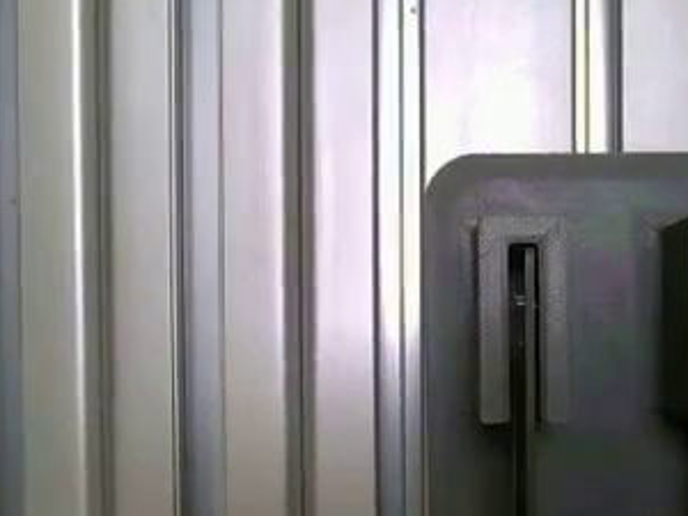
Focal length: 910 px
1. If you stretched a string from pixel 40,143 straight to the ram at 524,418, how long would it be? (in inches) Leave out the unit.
4.3
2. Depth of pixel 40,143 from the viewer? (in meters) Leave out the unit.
0.190
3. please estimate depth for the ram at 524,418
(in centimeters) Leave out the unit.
15.7
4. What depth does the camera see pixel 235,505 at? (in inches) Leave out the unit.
7.0
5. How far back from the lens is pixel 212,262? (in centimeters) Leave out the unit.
18.5
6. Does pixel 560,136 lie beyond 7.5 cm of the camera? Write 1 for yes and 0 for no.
1
